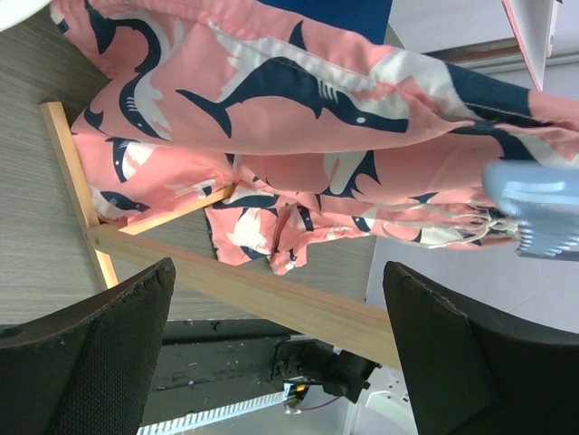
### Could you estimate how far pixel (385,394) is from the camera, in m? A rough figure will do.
0.58 m

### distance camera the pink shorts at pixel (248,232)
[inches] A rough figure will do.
22 in

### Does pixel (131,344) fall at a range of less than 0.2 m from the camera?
yes

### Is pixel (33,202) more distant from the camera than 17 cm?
yes

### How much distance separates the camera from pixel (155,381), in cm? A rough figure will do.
46 cm

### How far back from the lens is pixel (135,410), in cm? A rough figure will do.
11 cm

